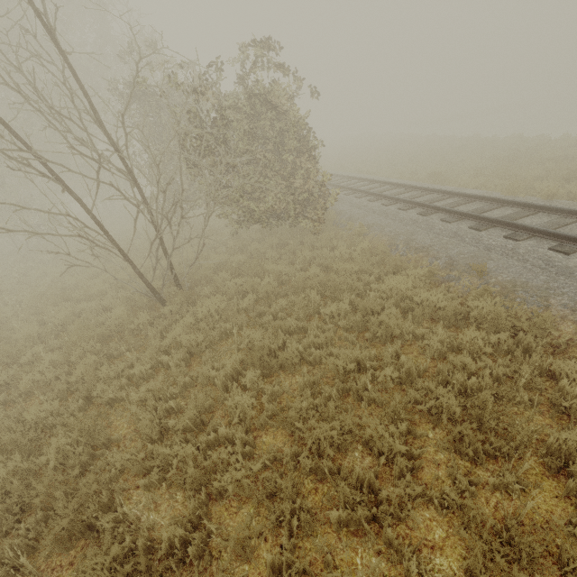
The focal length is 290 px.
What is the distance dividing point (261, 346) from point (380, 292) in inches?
116

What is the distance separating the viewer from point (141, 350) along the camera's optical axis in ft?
21.5

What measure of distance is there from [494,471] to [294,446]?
237 cm

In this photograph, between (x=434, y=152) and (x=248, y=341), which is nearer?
(x=248, y=341)

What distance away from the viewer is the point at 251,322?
6.79m

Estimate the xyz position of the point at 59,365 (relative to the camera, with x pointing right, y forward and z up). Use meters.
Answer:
(-5.20, 6.57, -1.76)

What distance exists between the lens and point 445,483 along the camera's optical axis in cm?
335

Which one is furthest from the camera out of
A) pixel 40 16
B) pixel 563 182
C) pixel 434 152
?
pixel 434 152

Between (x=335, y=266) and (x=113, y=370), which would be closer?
(x=113, y=370)

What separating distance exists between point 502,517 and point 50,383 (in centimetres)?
764

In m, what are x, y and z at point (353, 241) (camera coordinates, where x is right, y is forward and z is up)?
(2.22, 9.81, 1.61)

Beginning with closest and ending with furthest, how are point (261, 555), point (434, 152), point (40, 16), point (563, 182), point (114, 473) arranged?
point (261, 555) → point (114, 473) → point (40, 16) → point (563, 182) → point (434, 152)

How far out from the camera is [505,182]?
38.3ft

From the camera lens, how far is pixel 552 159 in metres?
13.2

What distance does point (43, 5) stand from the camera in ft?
16.6

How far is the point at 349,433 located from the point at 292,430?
0.81m

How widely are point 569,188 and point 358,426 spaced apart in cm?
1136

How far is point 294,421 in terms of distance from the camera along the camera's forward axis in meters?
4.11

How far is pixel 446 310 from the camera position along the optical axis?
5.46 metres

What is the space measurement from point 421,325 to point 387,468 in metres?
2.98

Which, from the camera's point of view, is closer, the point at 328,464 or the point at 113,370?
the point at 328,464
